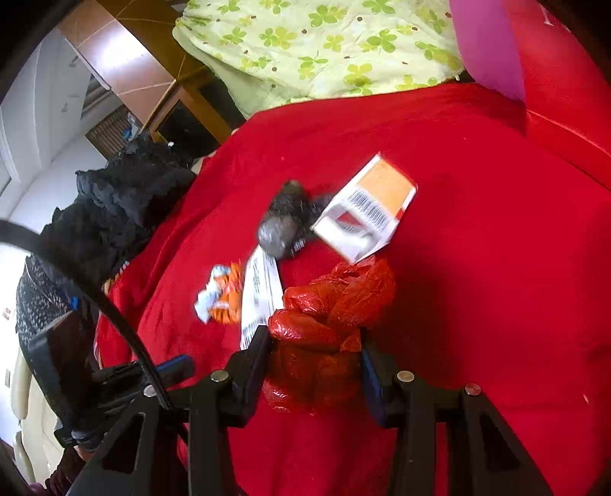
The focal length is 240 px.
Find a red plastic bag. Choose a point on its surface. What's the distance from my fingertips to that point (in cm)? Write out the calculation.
Where the fingertips would meet: pixel (311, 333), depth ~ 12.9 cm
Red plastic bag: pixel (315, 360), depth ~ 9.8 cm
Ahead = object depth - fingertip depth = 9.8 - 12.9 = -3.1 cm
Right of the fingertips ~ 0.1 cm
Down from the fingertips ~ 0.4 cm
Total distance = sqrt(ahead**2 + right**2 + down**2) = sqrt((-3.1)**2 + 0.1**2 + 0.4**2) = 3.1 cm
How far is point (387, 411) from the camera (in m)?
0.063
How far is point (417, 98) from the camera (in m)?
0.354
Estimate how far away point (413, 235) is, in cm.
18.5
